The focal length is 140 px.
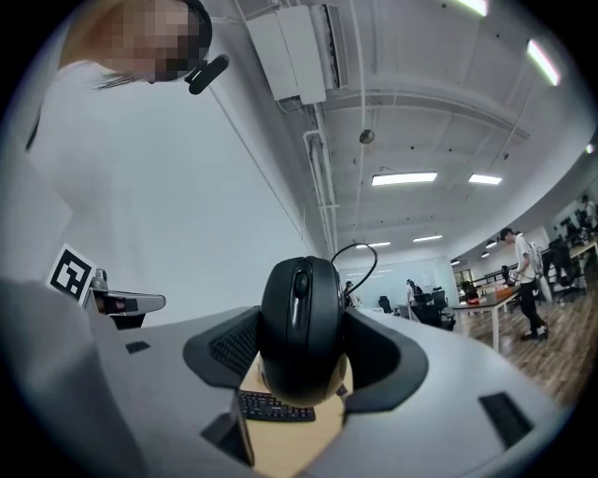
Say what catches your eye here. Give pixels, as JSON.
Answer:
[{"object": "mouse", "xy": [302, 327]}, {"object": "keyboard", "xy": [275, 406]}]

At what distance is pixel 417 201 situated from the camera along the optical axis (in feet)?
11.41

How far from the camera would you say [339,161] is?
251.8cm

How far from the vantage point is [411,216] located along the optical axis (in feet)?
13.95

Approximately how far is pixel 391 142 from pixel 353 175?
1.03 metres

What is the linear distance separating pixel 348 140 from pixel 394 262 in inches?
183.84

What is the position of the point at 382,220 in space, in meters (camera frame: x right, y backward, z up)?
(2.903, -4.592, 0.681)

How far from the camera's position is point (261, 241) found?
1088 mm

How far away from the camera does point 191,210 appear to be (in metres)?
0.51

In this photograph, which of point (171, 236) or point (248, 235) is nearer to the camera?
point (171, 236)

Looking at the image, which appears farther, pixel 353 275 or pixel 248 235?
pixel 353 275

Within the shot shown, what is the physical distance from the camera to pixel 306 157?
2423 millimetres

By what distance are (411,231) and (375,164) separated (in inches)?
149.61

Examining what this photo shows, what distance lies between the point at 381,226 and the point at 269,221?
4974 mm

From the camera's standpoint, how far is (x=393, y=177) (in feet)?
6.17

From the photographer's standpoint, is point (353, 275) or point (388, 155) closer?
point (388, 155)

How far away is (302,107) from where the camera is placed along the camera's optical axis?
131.9 cm

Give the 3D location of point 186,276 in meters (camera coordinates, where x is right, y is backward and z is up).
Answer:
(-0.456, -0.467, -0.147)
